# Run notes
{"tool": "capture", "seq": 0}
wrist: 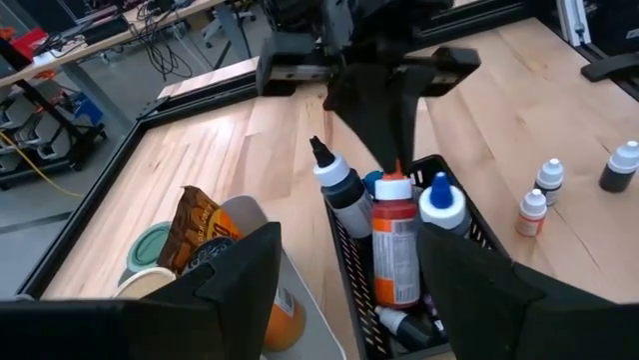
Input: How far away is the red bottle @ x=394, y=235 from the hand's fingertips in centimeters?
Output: 13.4 centimeters.
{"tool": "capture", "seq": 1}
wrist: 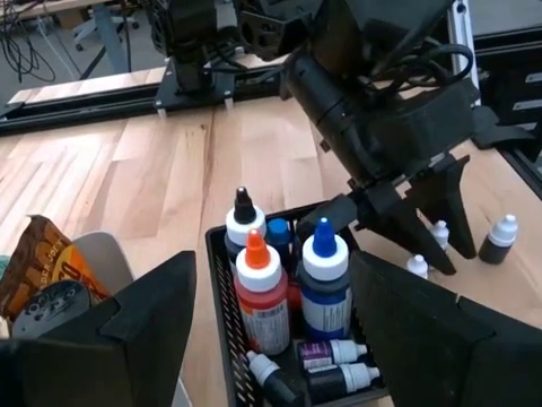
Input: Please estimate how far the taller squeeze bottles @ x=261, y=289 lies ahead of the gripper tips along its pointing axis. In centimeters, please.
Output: 9.3 centimeters.
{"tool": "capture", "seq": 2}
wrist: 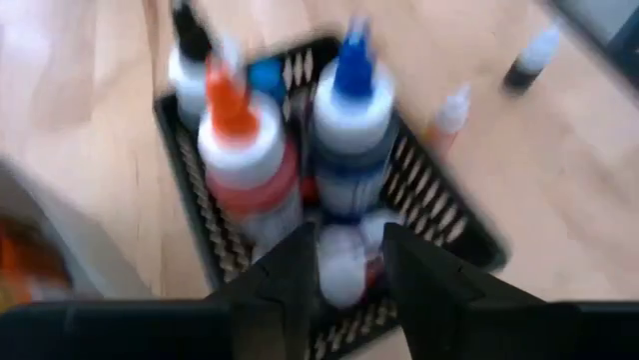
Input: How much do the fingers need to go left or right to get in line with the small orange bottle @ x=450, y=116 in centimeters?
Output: Right: 6.2 centimeters.
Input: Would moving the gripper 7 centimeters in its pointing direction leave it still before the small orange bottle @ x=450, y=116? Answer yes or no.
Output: Yes.
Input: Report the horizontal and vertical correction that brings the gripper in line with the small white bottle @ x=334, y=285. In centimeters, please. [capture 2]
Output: Left: 0.4 centimeters; down: 4.2 centimeters.
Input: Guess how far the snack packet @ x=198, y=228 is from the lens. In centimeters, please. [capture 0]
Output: 24.9 centimeters.
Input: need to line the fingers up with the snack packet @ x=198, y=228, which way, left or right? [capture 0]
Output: Left.
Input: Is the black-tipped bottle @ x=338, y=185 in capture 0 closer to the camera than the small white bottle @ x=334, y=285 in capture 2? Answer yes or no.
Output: No.
